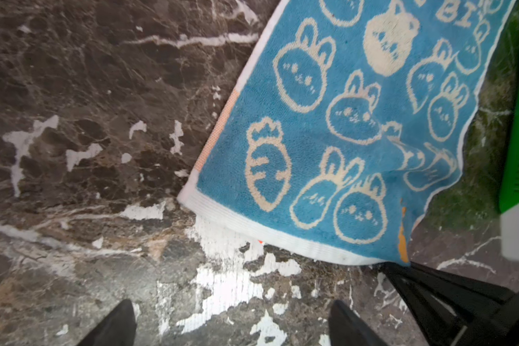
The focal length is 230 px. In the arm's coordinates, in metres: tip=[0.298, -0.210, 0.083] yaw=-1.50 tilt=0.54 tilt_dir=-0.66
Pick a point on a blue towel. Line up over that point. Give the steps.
Blue towel: pixel (332, 152)
Spot straight below the gripper: (186, 249)
Offset right in the picture ~ 0.117 m
Offset up in the picture ~ 0.063 m
Picture right, in the arm's axes = (cos(yaw), sin(yaw)) = (cos(-1.50), sin(-1.50)) = (0.071, -0.997)
Picture up, in the arm's axes = (-sin(yaw), cos(yaw)) = (0.997, 0.071)
Move = offset right * picture right + offset up * picture up = 0.117 * (0.071, -0.997) + 0.063 * (0.997, 0.071) = (0.071, -0.112) m
Target = tip + move = (0.298, -0.210) + (0.071, -0.112) = (0.369, -0.322) m
Length of the move = sqrt(0.071**2 + (-0.112)**2) = 0.133 m
Already lined up (within 0.02 m)? 0.133 >= 0.02, so no
